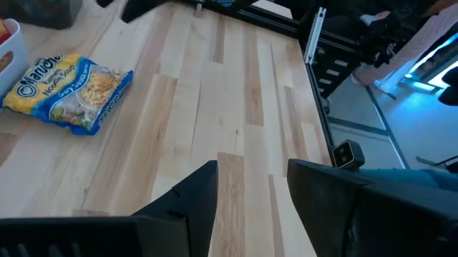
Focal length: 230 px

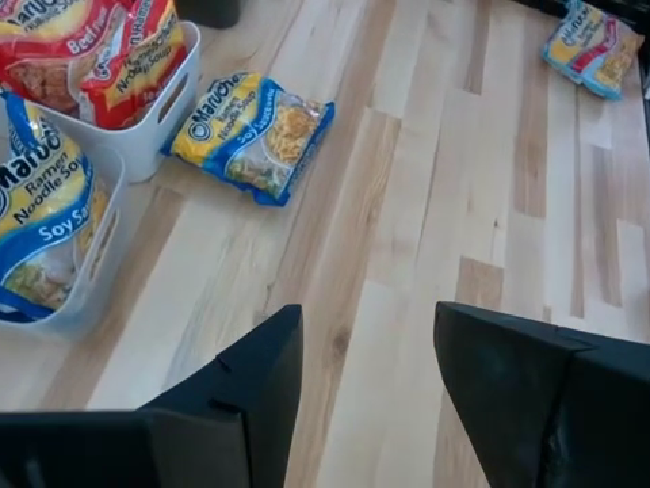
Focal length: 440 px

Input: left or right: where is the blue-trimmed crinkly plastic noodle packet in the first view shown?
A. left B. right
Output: A. left
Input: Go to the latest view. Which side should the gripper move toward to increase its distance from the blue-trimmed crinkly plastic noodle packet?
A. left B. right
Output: B. right
